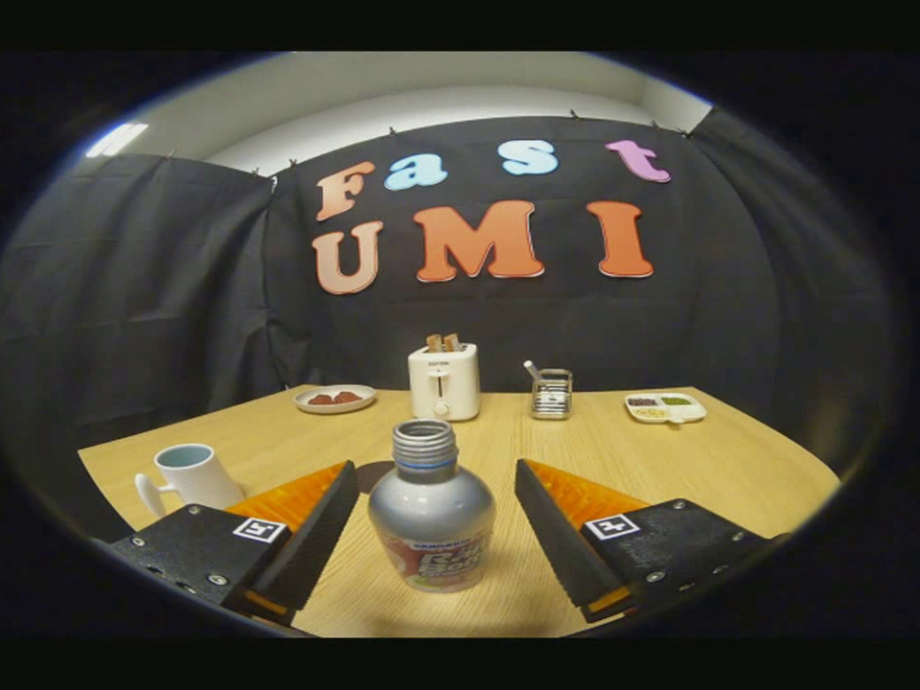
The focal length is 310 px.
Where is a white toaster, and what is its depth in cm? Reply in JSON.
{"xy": [444, 381], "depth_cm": 59.6}
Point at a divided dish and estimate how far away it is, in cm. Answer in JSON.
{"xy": [665, 407], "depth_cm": 49.0}
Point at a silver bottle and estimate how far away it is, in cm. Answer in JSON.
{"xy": [430, 517], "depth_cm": 14.2}
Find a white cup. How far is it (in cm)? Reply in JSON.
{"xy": [191, 475], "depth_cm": 24.3}
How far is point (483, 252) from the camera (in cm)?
85.1
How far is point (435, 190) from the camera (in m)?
0.854
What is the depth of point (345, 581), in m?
0.191
